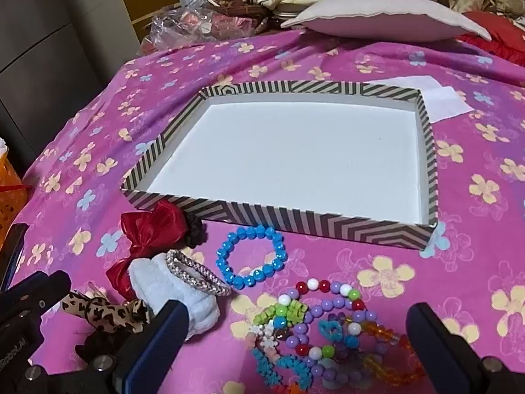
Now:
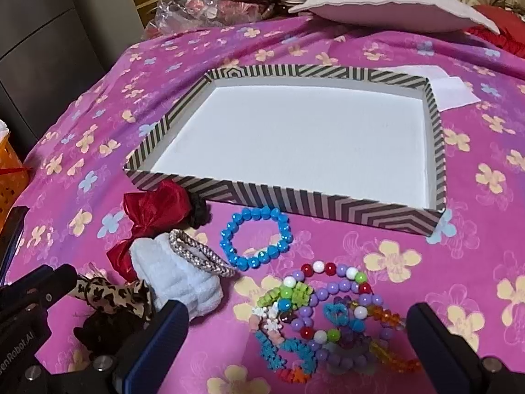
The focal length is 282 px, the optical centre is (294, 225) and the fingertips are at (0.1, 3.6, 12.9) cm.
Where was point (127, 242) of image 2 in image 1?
[125, 262]
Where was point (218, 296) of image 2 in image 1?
[215, 315]
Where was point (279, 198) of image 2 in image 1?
[272, 217]
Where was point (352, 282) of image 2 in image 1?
[345, 299]
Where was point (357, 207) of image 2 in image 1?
[349, 224]
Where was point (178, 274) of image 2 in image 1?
[176, 294]
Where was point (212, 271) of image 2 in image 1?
[208, 290]
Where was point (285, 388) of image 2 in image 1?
out of view
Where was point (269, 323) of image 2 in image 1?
[265, 341]
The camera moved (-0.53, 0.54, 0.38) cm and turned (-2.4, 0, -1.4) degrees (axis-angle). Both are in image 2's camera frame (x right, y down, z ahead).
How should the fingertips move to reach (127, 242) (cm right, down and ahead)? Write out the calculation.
Same point in image 1: (125, 262)
Lens distortion: too large to triangulate
Depth by eye ~ 23.7 cm
Right of the camera ~ -16.2 cm
Down from the camera ~ 1.7 cm
From the fingertips = (right, down, depth) - fingertips = (-16.2, 1.7, 23.7) - (0.1, 3.6, 12.9) = (-16.3, -1.9, 10.8) cm
Between the fingers? no
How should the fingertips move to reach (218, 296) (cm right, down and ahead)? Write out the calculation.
Same point in image 1: (215, 315)
Lens distortion: small
Without the rotation = (215, 315) rotated by (2.4, 0, 1.4) degrees = (214, 300)
Disparity in x = 214 - 218 = -4 px, too small to triangulate
Depth by eye ~ 19.9 cm
Right of the camera ~ -5.7 cm
Down from the camera ~ 5.3 cm
From the fingertips = (right, down, depth) - fingertips = (-5.7, 5.3, 19.9) - (0.1, 3.6, 12.9) = (-5.8, 1.7, 7.0) cm
Between the fingers? no
